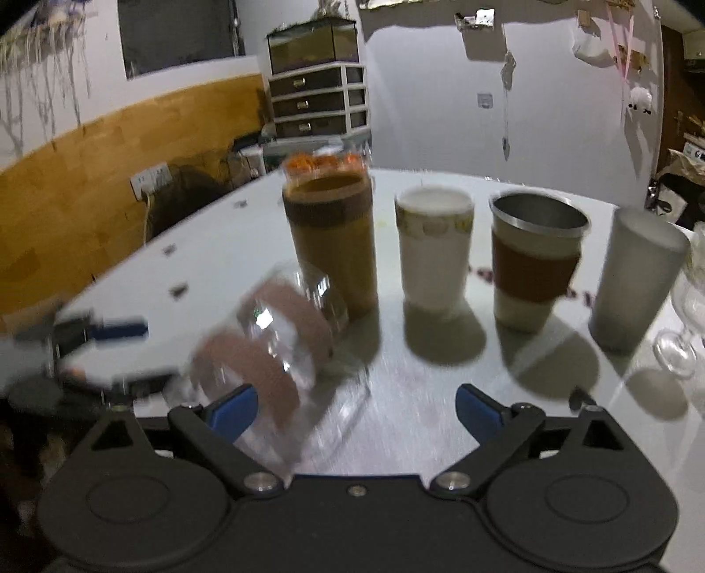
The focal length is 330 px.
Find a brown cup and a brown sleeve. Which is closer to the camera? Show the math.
Brown cup: pixel (333, 240), depth ≈ 24.8 cm
Brown sleeve: pixel (536, 260), depth ≈ 21.1 cm
Comparison: 21.1 < 24.8
Closer: brown sleeve
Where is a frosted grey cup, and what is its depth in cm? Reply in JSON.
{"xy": [635, 282], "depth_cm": 18.6}
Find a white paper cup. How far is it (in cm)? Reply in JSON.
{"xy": [434, 249], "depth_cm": 24.8}
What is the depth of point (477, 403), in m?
0.109
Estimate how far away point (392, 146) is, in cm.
123.2
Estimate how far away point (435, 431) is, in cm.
20.6
